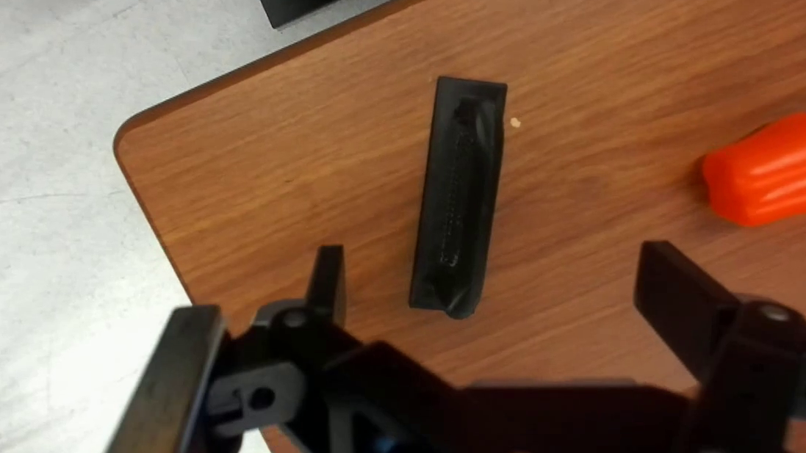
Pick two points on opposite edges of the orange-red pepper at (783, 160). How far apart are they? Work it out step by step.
True span ≈ 4.4 cm
Endpoints: (775, 122), (795, 214)
Span in the image = √((795 - 775)² + (214 - 122)²) = 94 px
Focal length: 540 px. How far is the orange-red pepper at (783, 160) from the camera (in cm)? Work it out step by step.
Depth = focal length × true span / span in the image = 540 × 4.4 / 94 = 25.3 cm
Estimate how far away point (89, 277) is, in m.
1.02
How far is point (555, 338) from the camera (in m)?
0.29
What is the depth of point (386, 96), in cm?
26.3
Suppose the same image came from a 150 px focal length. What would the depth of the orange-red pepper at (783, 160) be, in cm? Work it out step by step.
Depth = focal length × true span / span in the image = 150 × 4.4 / 94 = 7.0 cm
